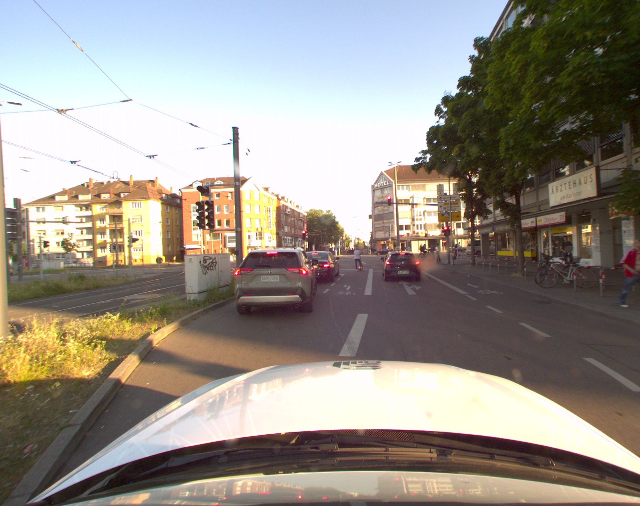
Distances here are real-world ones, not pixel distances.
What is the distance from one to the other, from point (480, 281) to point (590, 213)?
8.58m

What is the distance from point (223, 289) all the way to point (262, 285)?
12.6 feet

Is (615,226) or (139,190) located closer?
(615,226)

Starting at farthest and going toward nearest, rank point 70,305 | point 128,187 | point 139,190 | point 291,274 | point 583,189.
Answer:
1. point 128,187
2. point 139,190
3. point 583,189
4. point 70,305
5. point 291,274

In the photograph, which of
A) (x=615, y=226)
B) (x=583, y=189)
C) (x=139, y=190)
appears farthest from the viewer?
(x=139, y=190)

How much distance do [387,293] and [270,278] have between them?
199 inches

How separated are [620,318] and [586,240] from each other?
12433mm

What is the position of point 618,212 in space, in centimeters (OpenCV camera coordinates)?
(772, -104, 683)

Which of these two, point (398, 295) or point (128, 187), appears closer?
point (398, 295)

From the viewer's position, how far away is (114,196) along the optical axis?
7833 cm

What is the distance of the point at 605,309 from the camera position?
19.9 feet

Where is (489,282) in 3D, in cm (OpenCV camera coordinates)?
(745, 128, 1226)

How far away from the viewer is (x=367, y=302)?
8.69 m

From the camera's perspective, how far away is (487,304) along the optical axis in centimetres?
775

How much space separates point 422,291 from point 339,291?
3113 millimetres

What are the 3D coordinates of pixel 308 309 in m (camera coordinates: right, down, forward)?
(-0.23, 1.40, 7.63)

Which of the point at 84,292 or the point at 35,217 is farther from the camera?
the point at 35,217

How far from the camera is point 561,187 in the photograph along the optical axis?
13464 millimetres

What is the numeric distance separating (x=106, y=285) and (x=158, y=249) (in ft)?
210

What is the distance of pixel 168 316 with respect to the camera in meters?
7.58

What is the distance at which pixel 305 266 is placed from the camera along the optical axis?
735 centimetres

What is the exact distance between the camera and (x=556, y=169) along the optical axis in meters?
16.3

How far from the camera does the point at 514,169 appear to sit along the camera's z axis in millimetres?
9948
